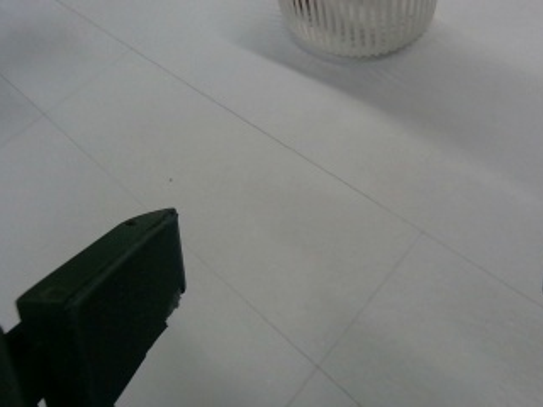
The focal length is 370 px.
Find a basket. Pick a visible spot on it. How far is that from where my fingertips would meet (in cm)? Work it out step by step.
Where the fingertips would meet: pixel (357, 231), depth ≈ 11.2 cm
Basket: pixel (357, 26), depth ≈ 25.5 cm
Ahead = object depth - fingertip depth = 25.5 - 11.2 = 14.3 cm
Right of the fingertips ≈ 1.1 cm
Down from the fingertips ≈ -13.2 cm
Total distance = sqrt(ahead^2 + right^2 + down^2) = sqrt(14.3^2 + 1.1^2 + (-13.2)^2) = 19.5 cm
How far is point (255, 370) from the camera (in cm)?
18.6
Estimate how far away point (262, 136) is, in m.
0.26
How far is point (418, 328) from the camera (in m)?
0.18
